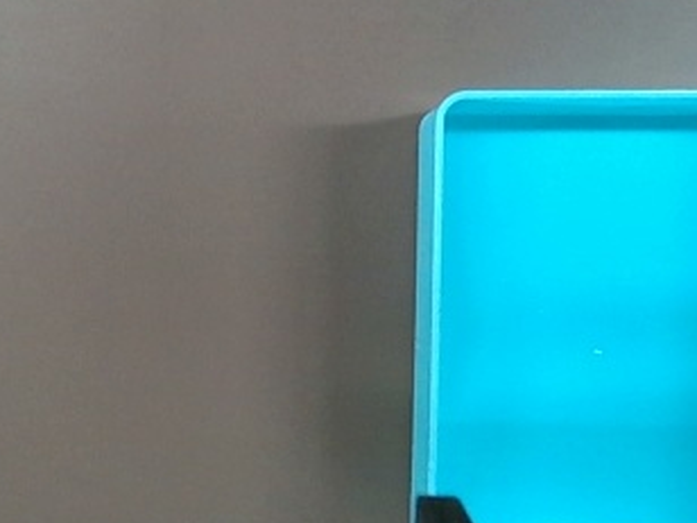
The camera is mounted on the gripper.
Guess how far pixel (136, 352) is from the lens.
54.2 centimetres
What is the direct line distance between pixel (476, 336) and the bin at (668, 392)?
12.5 centimetres
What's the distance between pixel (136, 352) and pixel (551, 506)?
27.9 centimetres
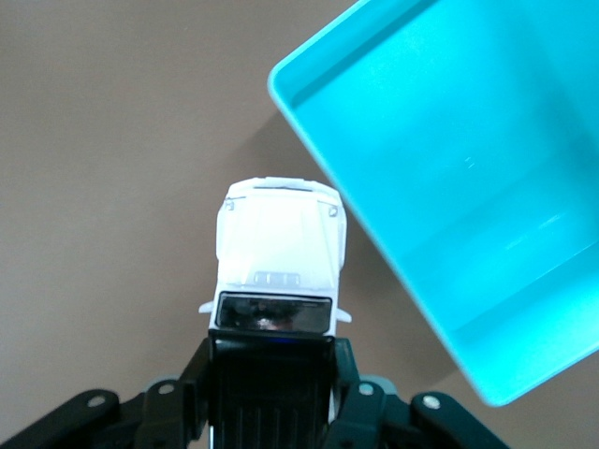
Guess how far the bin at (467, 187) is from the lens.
35.8 centimetres
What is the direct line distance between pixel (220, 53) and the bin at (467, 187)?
26.7 centimetres
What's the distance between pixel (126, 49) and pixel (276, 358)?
31.7 centimetres
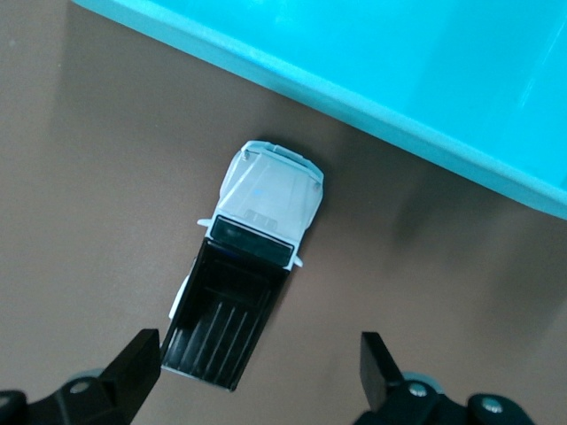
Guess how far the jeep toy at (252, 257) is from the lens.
16.2 centimetres
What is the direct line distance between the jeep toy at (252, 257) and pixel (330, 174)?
7.3 centimetres
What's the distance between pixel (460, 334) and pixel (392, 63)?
17.6 centimetres
